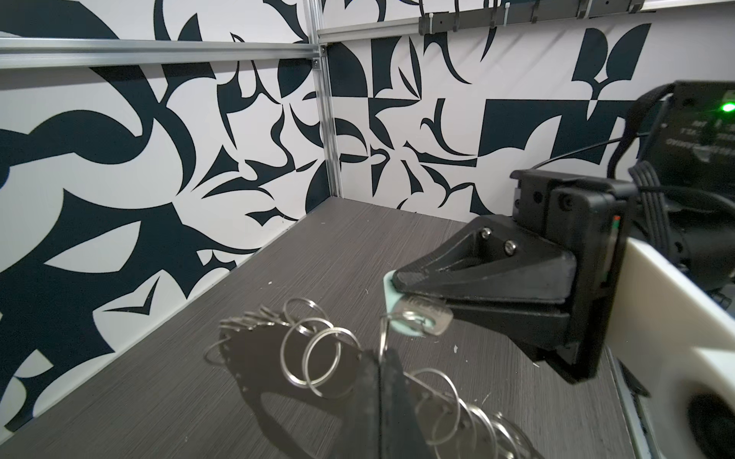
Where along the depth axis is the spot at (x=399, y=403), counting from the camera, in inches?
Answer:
3 inches.
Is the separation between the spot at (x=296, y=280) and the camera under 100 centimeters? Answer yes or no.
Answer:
Yes.
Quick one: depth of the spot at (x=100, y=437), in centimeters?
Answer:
33 centimeters.
